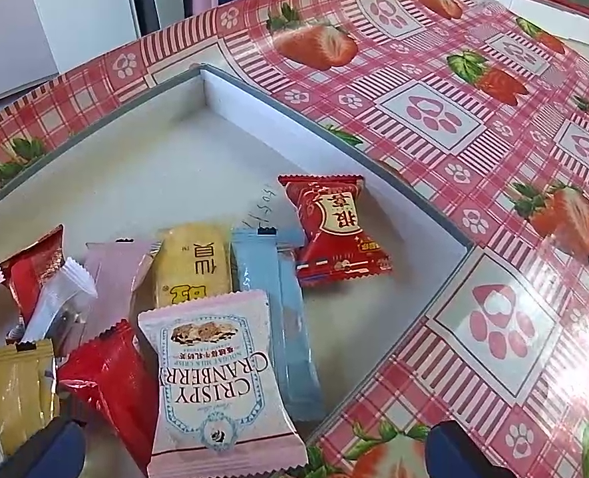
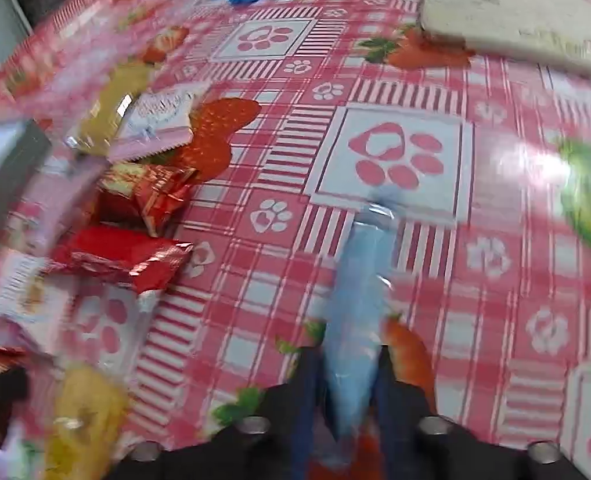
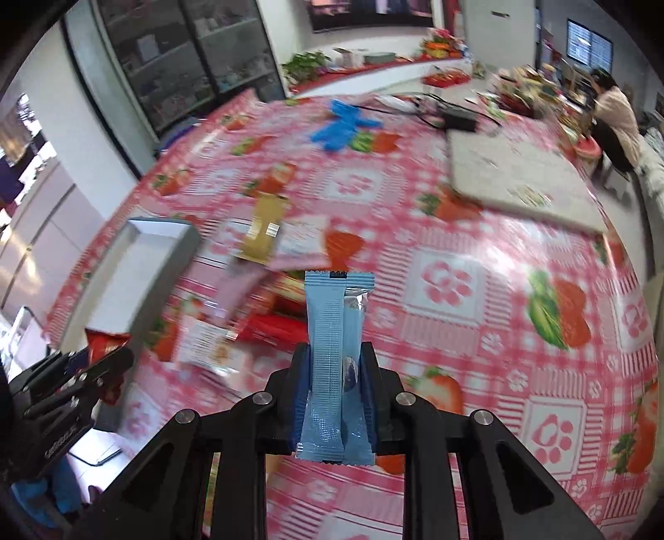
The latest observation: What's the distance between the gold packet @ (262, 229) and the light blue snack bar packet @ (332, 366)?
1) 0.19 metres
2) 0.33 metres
1

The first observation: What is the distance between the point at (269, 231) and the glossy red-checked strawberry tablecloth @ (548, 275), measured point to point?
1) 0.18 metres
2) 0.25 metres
1

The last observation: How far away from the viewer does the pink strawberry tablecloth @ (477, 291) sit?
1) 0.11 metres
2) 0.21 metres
2

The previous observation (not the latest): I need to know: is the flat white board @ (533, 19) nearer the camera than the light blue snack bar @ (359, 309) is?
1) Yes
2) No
2

